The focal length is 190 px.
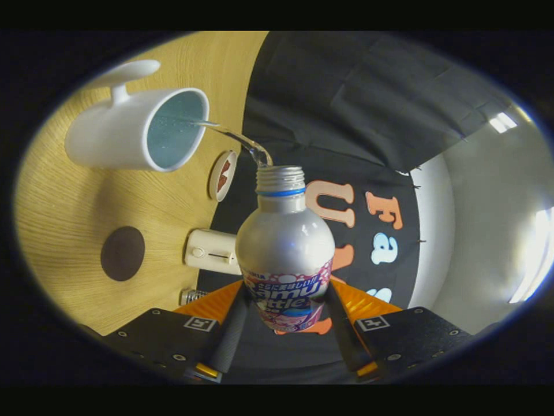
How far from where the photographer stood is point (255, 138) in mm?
927

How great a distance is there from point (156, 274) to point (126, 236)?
16.1 cm

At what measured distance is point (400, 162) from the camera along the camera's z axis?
3.187 ft

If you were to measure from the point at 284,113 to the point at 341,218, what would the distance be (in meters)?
0.649

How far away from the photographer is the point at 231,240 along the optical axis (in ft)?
1.668

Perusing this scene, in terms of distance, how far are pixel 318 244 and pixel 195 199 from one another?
1.434 feet

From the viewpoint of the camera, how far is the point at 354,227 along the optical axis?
2.994ft

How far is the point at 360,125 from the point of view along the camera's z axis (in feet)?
2.519

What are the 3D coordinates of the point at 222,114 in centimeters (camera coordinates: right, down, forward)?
(-14.6, -28.7, 43.1)

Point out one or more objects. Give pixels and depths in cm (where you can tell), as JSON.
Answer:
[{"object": "wooden table", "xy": [81, 202]}, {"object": "bottle", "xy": [284, 254], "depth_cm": 9.7}]

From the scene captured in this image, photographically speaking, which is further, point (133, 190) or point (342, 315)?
point (133, 190)

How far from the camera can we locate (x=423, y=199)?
120.2 cm

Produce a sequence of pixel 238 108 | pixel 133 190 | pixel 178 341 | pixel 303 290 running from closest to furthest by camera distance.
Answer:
1. pixel 178 341
2. pixel 303 290
3. pixel 133 190
4. pixel 238 108

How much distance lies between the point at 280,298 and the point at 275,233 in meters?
0.049

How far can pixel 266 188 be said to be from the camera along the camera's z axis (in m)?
0.102

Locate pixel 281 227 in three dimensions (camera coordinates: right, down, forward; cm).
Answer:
(0.2, 1.2, 10.1)

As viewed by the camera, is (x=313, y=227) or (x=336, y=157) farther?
(x=336, y=157)

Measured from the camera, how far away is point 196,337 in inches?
2.34
